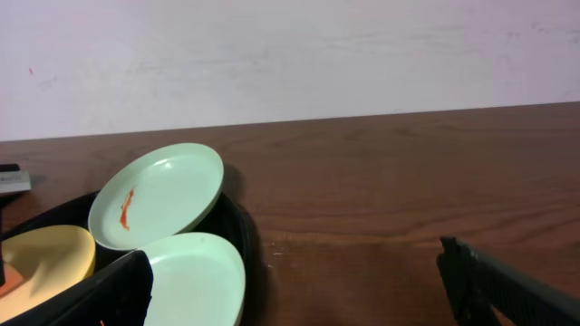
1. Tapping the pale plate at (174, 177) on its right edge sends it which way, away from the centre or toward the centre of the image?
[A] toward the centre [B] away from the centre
[B]
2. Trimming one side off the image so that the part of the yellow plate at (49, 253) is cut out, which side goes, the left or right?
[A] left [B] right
[A]
